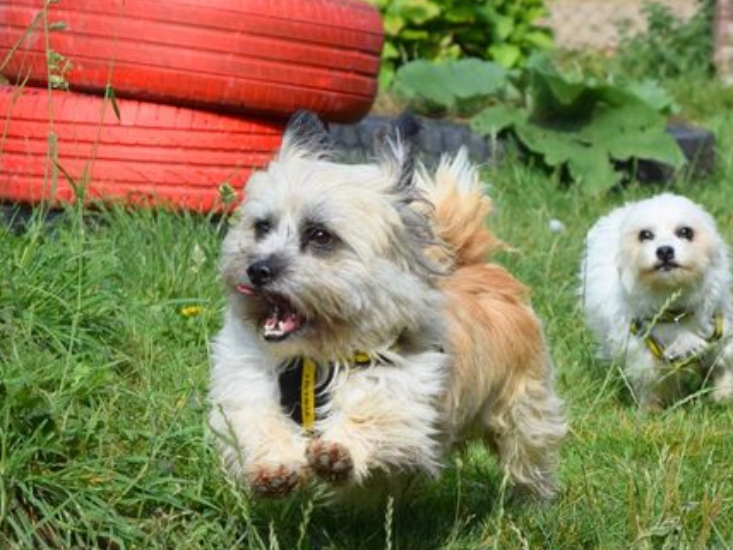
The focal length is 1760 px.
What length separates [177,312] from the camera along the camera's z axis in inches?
207

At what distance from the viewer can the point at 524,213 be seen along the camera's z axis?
25.7 ft

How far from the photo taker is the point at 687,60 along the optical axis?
43.7 ft

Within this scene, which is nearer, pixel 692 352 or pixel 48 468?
pixel 48 468

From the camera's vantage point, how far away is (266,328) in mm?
3714

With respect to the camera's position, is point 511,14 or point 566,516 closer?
point 566,516

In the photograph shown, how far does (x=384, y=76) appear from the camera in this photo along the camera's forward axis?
10.0 metres

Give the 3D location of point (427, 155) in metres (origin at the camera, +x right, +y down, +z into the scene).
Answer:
(0.29, -0.57, 8.48)

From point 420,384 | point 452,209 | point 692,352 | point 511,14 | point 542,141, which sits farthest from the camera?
point 511,14

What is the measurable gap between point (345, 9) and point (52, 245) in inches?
76.1

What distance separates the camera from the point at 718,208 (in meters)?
8.44

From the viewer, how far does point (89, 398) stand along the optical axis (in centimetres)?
430

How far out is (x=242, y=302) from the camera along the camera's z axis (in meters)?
3.75

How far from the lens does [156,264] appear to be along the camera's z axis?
17.9 feet

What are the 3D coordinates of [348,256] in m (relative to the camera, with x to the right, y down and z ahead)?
(-0.04, -0.04, 3.71)

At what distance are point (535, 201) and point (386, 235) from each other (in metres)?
4.38

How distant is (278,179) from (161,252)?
1.80 metres

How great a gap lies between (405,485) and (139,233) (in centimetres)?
192

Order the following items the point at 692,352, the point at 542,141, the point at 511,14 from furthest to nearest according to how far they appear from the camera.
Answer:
the point at 511,14, the point at 542,141, the point at 692,352

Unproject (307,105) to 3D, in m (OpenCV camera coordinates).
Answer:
(-0.21, -0.59, 6.21)

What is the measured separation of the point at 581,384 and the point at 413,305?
2033 mm

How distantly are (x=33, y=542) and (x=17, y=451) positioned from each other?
8.1 inches

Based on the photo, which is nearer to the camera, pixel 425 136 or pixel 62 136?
pixel 62 136
